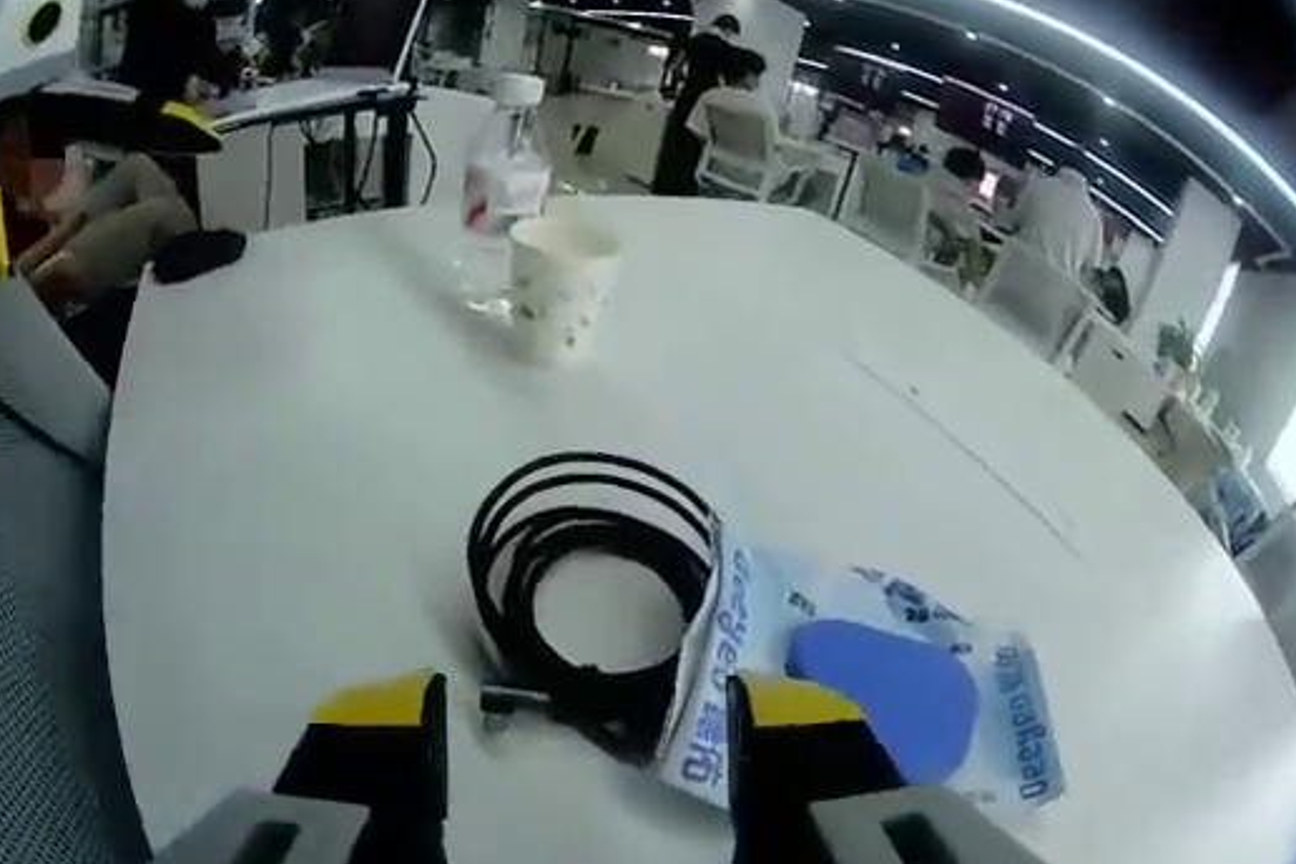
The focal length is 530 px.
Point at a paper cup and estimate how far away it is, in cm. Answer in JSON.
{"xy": [563, 259], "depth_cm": 29.1}
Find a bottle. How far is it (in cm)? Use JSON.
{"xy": [508, 162], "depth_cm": 31.2}
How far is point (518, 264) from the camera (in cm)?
30.7
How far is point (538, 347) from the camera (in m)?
0.34
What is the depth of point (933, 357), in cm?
51.0
